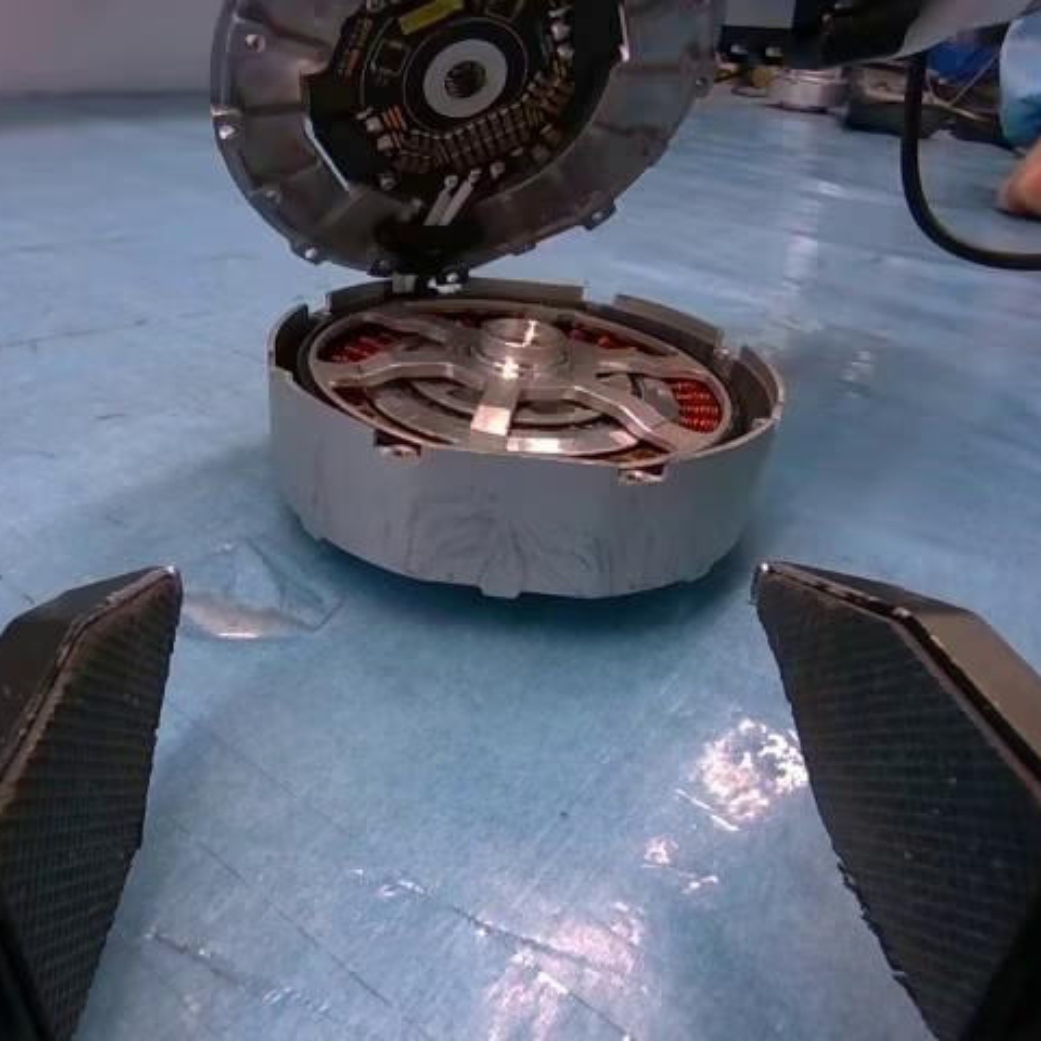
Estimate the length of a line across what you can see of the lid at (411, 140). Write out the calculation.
Physical span ≈ 8.2 cm
Edges: (217, 140), (669, 140)
Apparent span = 669 − 217 = 452 px
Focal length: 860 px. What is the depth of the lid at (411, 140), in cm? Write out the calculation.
Distance = focal length × physical span ÷ apparent span = 860 × 8.2 ÷ 452 = 15.6 cm
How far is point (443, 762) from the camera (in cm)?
11.3
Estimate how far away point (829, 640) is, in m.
0.088
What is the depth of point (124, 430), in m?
0.184
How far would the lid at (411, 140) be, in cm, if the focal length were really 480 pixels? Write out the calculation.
Distance = focal length × physical span ÷ apparent span = 480 × 8.2 ÷ 452 = 8.7 cm
